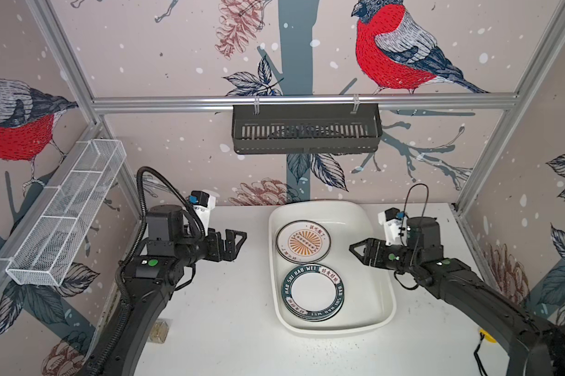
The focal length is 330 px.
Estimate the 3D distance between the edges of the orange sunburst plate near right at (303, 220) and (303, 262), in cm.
15.9
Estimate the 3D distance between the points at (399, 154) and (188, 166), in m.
0.710
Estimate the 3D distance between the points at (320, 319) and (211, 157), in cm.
63.5
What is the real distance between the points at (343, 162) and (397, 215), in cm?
40.8
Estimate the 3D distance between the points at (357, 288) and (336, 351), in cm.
20.7
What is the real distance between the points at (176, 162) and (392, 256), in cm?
77.0
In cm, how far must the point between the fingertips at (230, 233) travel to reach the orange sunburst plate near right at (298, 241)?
36.2
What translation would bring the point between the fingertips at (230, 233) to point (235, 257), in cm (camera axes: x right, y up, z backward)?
2.2, -5.3, 7.4
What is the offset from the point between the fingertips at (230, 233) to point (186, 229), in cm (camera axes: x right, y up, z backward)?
-8.6, 0.7, 6.9
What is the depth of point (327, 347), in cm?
90.4
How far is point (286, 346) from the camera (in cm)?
90.4
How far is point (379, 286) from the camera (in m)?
0.977
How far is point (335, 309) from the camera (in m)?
0.936
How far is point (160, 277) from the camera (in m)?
0.545
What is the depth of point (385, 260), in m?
0.774
